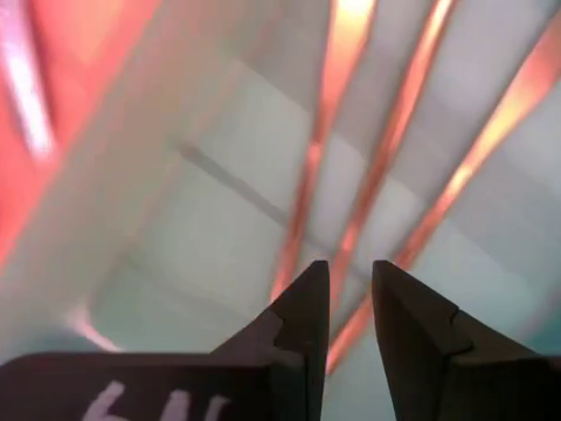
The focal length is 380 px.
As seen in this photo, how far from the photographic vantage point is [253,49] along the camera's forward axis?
0.144 meters

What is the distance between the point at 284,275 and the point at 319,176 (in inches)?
1.83

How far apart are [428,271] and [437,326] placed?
4.11 inches

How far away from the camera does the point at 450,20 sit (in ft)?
0.445

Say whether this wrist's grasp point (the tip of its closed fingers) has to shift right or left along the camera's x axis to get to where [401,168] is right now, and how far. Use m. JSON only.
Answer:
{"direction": "right", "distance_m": 0.029}

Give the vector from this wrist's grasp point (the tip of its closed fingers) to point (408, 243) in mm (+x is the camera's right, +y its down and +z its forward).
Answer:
(34, -5, 51)

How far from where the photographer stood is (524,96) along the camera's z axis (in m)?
0.140

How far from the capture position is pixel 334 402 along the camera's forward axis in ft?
0.592

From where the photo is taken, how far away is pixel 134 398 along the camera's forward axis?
3.6 cm

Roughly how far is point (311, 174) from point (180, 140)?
54 millimetres

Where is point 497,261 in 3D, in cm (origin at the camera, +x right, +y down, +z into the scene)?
(9.5, 2.2, 15.8)

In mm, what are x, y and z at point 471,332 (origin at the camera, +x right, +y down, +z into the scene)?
(32, 21, 61)

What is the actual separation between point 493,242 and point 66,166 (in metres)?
0.181

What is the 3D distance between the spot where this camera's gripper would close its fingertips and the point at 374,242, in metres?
0.056

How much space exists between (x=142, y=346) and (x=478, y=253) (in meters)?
0.158

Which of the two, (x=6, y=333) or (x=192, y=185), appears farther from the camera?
(x=6, y=333)

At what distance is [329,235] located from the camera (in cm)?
16.1

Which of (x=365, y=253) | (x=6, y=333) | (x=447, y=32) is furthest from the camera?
(x=6, y=333)

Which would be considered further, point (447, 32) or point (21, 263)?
point (21, 263)

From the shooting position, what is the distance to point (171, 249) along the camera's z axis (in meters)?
0.167

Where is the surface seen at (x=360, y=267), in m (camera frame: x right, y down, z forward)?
(0.035, 0.025, 0.163)

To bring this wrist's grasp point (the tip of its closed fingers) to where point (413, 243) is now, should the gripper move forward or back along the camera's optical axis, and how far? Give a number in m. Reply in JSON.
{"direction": "forward", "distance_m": 0.051}

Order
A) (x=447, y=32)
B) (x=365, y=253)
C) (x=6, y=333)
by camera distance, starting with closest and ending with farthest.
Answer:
(x=447, y=32) < (x=365, y=253) < (x=6, y=333)

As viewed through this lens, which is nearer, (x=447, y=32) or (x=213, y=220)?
(x=447, y=32)

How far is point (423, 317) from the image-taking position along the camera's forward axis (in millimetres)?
68

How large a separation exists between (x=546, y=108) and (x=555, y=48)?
0.022 meters

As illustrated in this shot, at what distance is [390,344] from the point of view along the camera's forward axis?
8.4 centimetres
